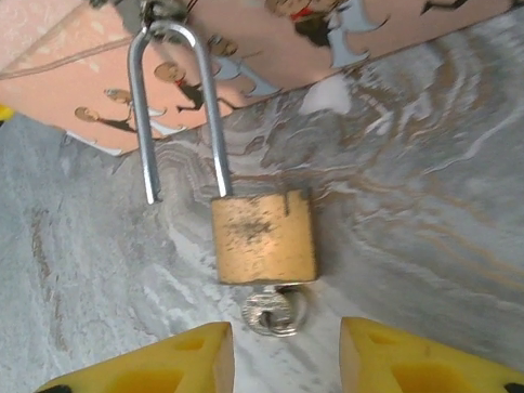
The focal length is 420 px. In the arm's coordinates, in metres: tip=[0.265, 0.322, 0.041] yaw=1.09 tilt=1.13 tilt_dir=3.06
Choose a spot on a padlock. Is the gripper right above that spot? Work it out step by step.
Padlock: at (263, 235)
Spot straight below the gripper: (344, 353)
Offset right in the image ~ -0.011 m
Offset up in the image ~ 0.029 m
Image right, in the arm's axes = (cos(yaw), sin(yaw)) = (cos(1.09), sin(1.09)) = (0.462, 0.887)
Image up, in the arm's axes = (-sin(yaw), cos(yaw)) = (-0.887, 0.462)
Move = offset right * image right + offset up * image up = -0.011 * (0.462, 0.887) + 0.029 * (-0.887, 0.462) = (-0.031, 0.004) m
New position = tip + move = (0.265, 0.322) + (-0.031, 0.004) = (0.234, 0.326) m
Length of the move = sqrt((-0.031)**2 + 0.004**2) = 0.031 m
Lined up (within 0.02 m)? 0.031 >= 0.02, so no
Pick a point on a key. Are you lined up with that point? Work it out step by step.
Key: at (269, 313)
Spot straight below the gripper: (344, 353)
Offset right in the image ~ -0.024 m
Offset up in the image ~ 0.014 m
Image right, in the arm's axes = (cos(yaw), sin(yaw)) = (cos(1.09), sin(1.09)) = (0.462, 0.887)
Image up, in the arm's axes = (-sin(yaw), cos(yaw)) = (-0.887, 0.462)
Move = offset right * image right + offset up * image up = -0.024 * (0.462, 0.887) + 0.014 * (-0.887, 0.462) = (-0.024, -0.015) m
New position = tip + move = (0.265, 0.322) + (-0.024, -0.015) = (0.241, 0.307) m
Length of the move = sqrt((-0.024)**2 + (-0.015)**2) = 0.028 m
Lined up (within 0.02 m)? 0.028 >= 0.02, so no
